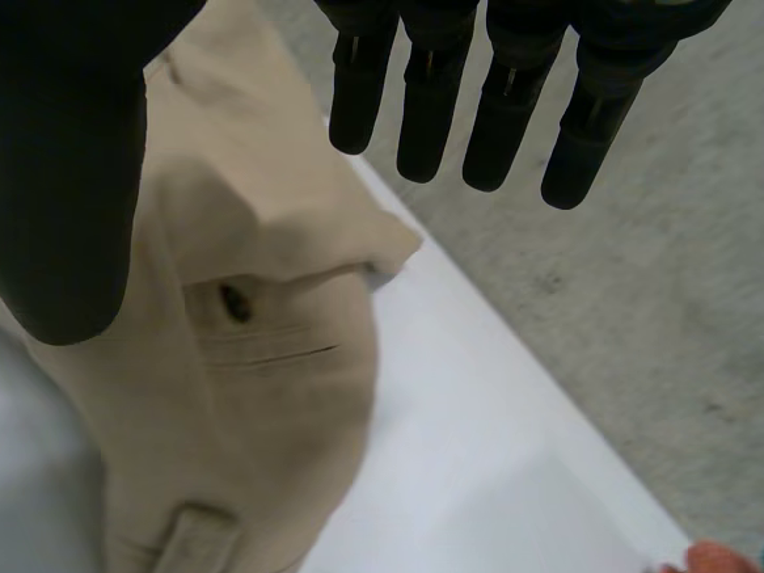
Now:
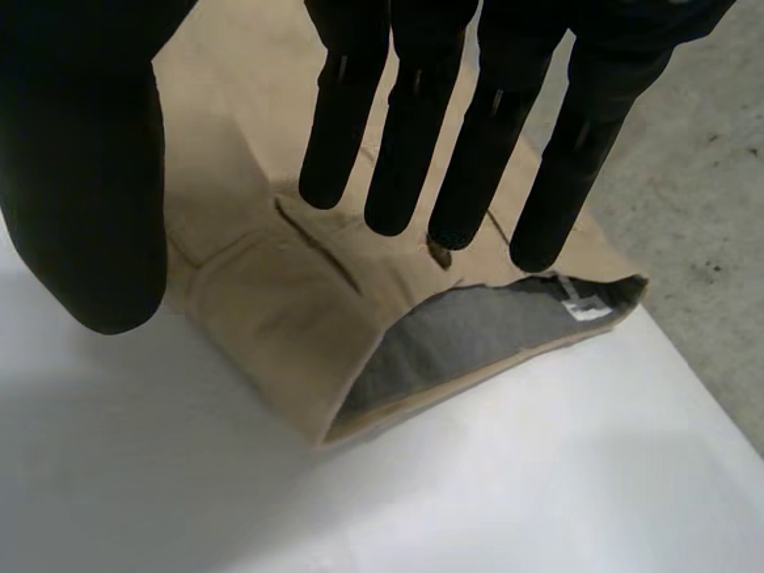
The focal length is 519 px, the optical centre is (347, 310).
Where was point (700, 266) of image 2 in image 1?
[542, 279]
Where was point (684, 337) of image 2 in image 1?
[537, 342]
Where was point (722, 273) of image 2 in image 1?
[560, 284]
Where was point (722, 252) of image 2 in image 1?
[559, 265]
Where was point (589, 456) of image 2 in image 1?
[457, 520]
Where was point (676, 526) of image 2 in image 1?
[536, 557]
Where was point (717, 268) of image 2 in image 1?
[556, 279]
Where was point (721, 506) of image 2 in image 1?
[572, 519]
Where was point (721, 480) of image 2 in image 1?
[571, 492]
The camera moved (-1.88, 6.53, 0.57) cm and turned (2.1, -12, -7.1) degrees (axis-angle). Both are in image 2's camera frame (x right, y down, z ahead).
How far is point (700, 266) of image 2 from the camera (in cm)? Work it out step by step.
Same point in image 1: (542, 279)
Lens distortion: small
Corrected for the turn = (542, 279) rotated by (-2.1, 12, 7.1) degrees = (680, 330)
Shift in y = 330 - 266 = 64 px
Pixels from centre = 330 - 310 = 20 px
Depth = (focal length * move down - pixels from centre * move ahead) / shift = (519 * 6.53 - 20 * 0.57) / 64 = (3389.07 - 11.4) / 64 = 3377.67 / 64 = 52.8 cm
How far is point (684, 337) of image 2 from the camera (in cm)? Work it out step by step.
Same point in image 1: (537, 342)
Lens distortion: small
Corrected for the turn = (537, 342) rotated by (-2.1, 12, 7.1) degrees = (666, 399)
Shift in y = 399 - 337 = 62 px
Pixels from centre = 399 - 310 = 89 px
Depth = (focal length * move down - pixels from centre * move ahead) / shift = (519 * 6.53 - 89 * 0.57) / 62 = (3389.07 - 50.73) / 62 = 3338.34 / 62 = 53.8 cm
